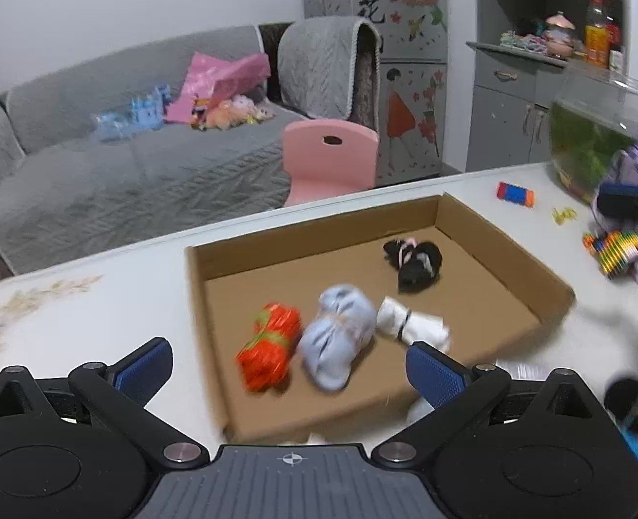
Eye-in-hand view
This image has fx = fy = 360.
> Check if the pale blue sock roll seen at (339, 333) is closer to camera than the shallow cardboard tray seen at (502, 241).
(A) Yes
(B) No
A
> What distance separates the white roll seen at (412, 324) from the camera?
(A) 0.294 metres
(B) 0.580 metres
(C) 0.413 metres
A
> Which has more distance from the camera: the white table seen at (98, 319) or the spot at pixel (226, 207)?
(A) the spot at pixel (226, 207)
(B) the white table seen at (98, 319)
A
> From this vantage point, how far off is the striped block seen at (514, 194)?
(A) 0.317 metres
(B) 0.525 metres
B
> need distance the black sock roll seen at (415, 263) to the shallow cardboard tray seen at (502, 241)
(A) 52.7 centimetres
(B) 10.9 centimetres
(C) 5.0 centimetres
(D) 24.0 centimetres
B
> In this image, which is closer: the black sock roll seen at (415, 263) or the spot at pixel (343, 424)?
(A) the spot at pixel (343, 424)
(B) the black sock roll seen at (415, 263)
A
